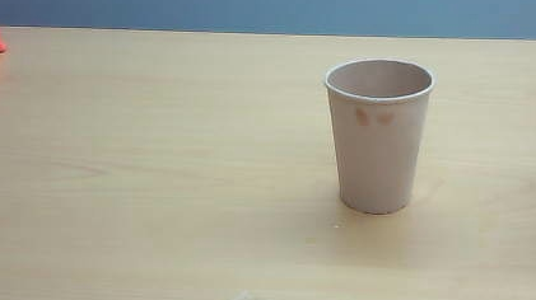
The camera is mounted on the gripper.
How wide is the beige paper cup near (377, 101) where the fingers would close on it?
Probably around 2.3 in.
